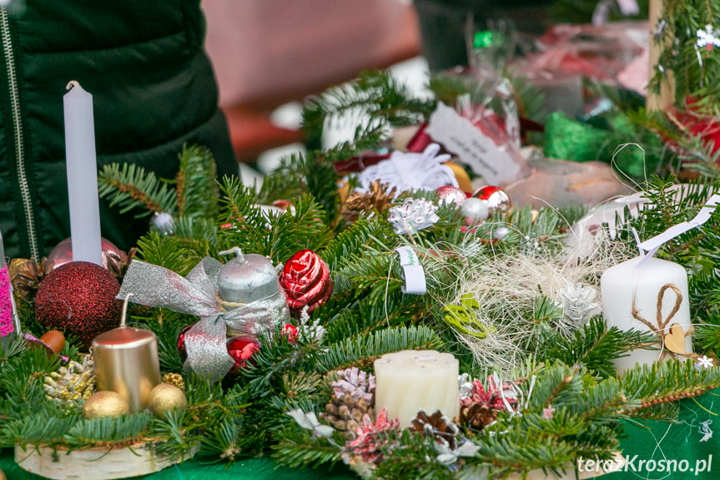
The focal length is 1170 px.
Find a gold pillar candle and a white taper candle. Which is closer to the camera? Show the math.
Gold pillar candle: pixel (128, 363), depth ≈ 80.4 cm
White taper candle: pixel (82, 174), depth ≈ 92.2 cm
Comparison: 80.4 < 92.2
Answer: gold pillar candle
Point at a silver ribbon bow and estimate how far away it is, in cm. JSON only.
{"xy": [203, 307], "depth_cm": 86.8}
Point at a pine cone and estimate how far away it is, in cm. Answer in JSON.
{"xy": [368, 200], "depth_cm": 104.1}
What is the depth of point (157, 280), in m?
0.871
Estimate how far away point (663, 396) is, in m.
0.826
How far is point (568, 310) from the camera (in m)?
0.908
